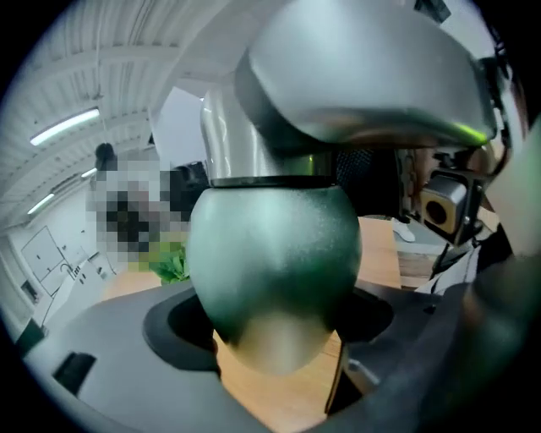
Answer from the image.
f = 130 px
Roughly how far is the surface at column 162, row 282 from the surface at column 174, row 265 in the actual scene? about 2 inches
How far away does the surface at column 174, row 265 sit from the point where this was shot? about 9 inches
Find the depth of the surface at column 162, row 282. about 9 inches
